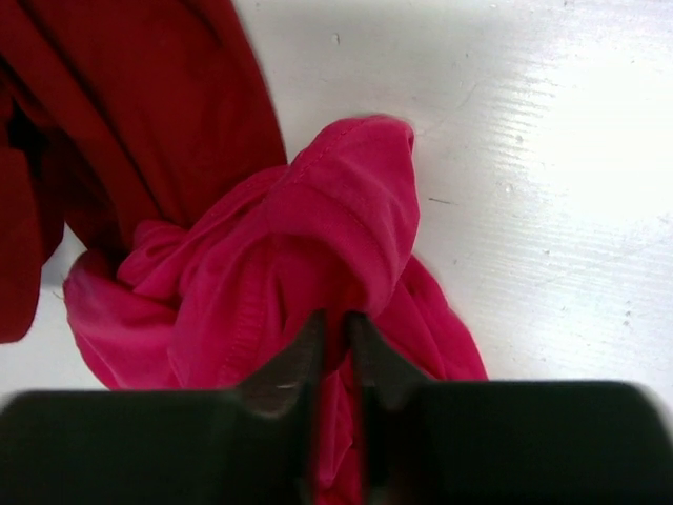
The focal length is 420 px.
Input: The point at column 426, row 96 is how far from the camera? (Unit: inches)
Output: 6.8
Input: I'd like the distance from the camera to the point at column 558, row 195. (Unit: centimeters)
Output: 17.1
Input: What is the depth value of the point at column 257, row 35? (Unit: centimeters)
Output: 18.2
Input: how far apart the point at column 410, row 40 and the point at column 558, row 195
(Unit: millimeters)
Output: 88
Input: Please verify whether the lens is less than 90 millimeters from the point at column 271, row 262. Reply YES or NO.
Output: NO.
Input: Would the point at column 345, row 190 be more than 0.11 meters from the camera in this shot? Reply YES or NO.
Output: YES.
